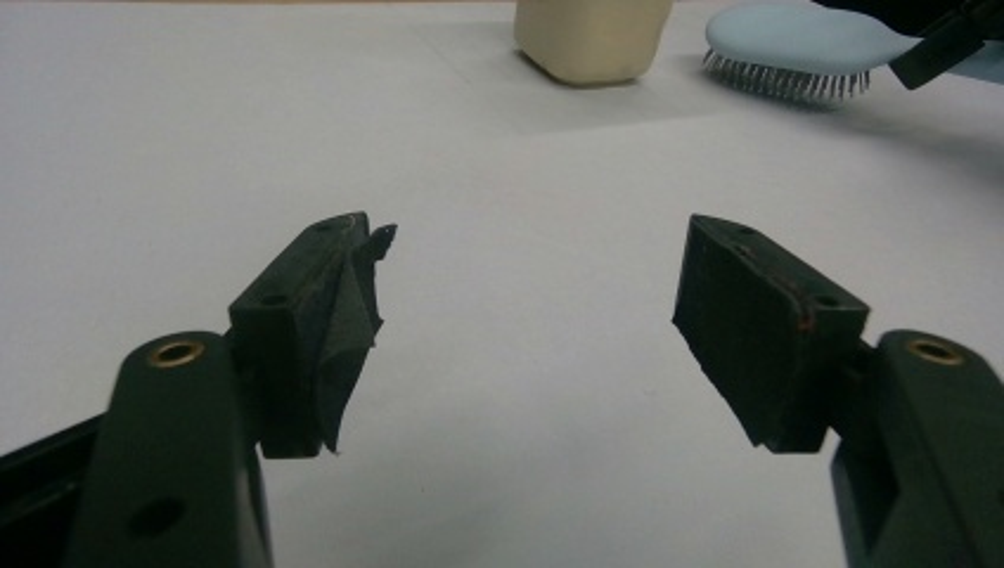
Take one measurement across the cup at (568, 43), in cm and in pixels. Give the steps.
True span: about 9.4 cm
Endpoints: (517, 43), (659, 43)
Apparent span = 659 - 517 = 142 px
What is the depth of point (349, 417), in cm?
14.5
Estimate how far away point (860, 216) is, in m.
0.270
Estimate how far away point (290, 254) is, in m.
0.089
